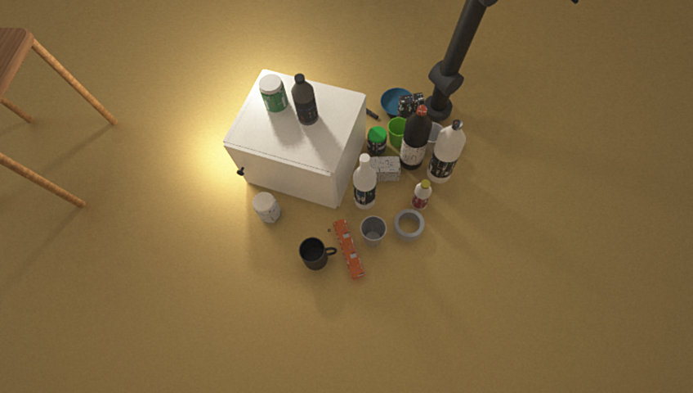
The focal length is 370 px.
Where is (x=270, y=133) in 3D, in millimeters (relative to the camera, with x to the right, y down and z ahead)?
(-244, -202, 1183)

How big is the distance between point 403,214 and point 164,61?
1309mm

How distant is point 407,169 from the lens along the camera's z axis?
4.563 ft

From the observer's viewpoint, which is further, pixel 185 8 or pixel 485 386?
pixel 185 8

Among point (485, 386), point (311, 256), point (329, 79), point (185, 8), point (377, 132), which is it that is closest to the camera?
point (485, 386)

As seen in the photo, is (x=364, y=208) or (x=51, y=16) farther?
(x=51, y=16)

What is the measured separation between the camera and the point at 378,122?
149.3cm

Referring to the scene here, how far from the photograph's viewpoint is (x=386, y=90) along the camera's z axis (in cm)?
151.4

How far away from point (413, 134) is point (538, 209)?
1.774 feet

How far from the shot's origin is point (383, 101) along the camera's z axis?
1513 millimetres

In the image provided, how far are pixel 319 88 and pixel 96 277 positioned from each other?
101.7cm

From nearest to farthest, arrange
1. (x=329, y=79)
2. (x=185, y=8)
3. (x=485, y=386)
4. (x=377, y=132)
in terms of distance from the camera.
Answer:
(x=485, y=386) < (x=377, y=132) < (x=329, y=79) < (x=185, y=8)

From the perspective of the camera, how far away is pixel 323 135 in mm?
1171

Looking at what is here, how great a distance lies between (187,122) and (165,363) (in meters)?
0.924

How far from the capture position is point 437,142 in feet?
3.888

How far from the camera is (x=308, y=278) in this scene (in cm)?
123.8

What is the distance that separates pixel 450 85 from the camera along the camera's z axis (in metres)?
1.297

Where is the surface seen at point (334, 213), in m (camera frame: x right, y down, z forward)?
(-0.043, 0.061, 1.334)

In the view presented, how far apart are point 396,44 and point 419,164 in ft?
2.111

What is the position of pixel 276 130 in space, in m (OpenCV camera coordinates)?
(-0.227, -0.213, 1.187)

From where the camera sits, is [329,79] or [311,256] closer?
[311,256]

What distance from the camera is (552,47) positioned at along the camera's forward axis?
161.9 cm

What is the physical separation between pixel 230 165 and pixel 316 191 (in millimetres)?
414
